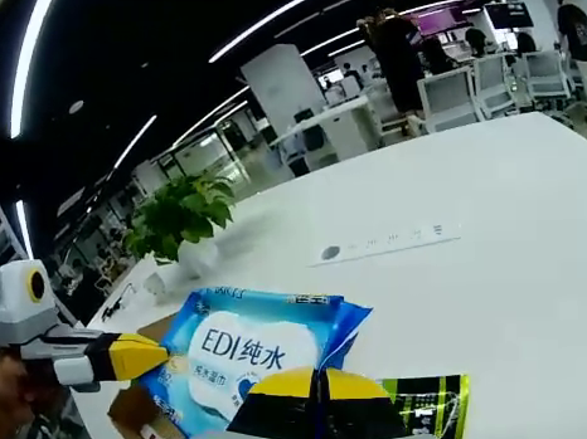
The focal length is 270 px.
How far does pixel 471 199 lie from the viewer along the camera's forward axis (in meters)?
0.422

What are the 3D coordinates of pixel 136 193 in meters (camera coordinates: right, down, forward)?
(-3.774, -0.707, 5.605)

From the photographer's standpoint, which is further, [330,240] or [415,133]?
[415,133]

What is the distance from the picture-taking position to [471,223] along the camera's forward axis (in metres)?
0.373

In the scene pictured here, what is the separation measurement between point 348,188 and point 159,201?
53.4cm

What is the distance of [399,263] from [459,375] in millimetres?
215

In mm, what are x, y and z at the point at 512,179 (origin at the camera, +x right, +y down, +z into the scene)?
(432, -94, 399)

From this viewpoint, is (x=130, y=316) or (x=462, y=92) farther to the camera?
(x=462, y=92)

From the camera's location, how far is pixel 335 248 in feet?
1.735

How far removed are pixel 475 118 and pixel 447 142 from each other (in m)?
1.375

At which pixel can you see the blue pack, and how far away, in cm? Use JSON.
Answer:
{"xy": [242, 355], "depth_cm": 15.2}

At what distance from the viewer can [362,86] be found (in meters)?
5.035

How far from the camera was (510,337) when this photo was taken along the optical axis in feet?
0.627

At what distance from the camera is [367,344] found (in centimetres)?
30.0

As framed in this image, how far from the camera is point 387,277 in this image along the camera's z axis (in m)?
0.383

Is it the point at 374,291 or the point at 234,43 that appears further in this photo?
the point at 234,43

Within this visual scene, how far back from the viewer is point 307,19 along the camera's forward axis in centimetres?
422.5

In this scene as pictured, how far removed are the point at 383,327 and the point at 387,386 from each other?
8.8 centimetres
